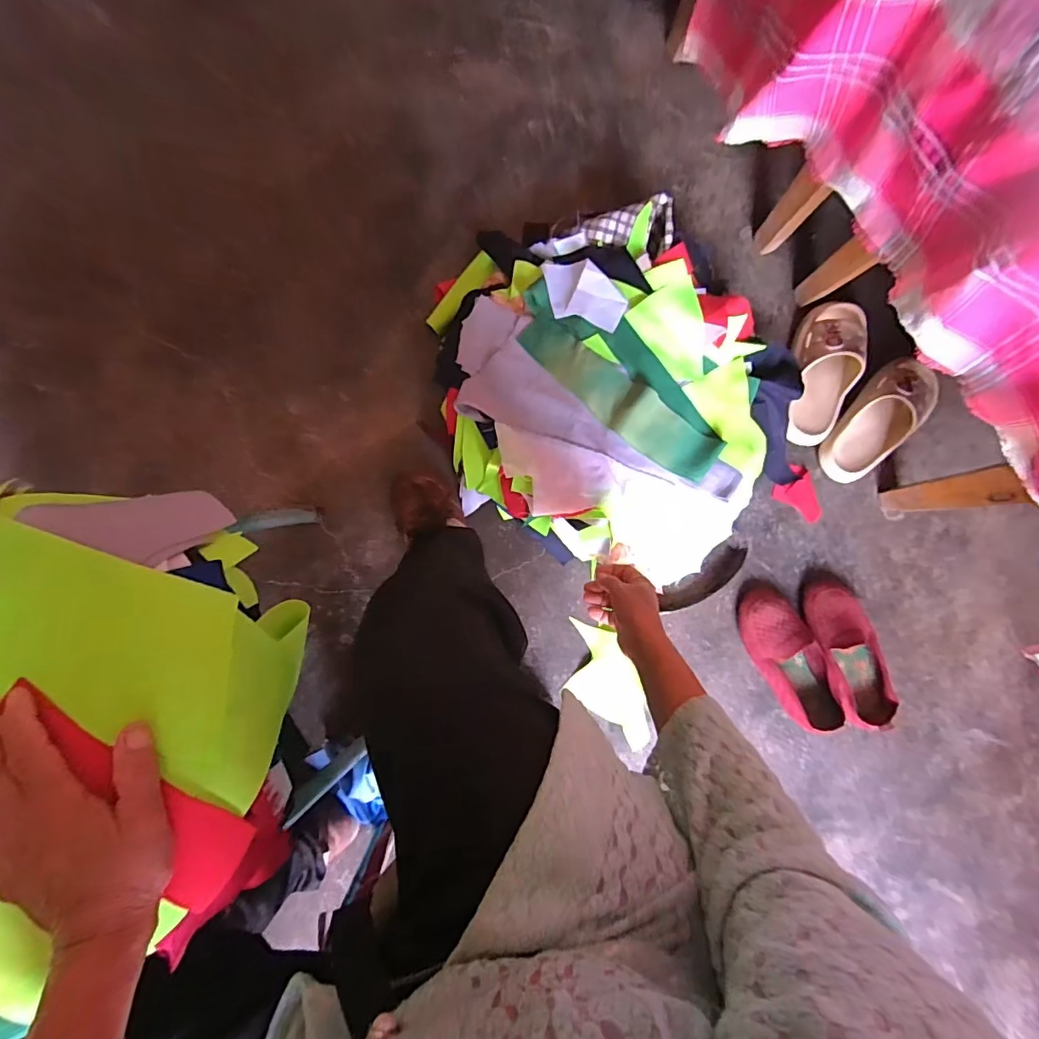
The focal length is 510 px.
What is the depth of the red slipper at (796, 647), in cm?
76.9
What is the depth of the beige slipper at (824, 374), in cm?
78.2
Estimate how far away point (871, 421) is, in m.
0.756
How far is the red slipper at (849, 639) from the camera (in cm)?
77.5
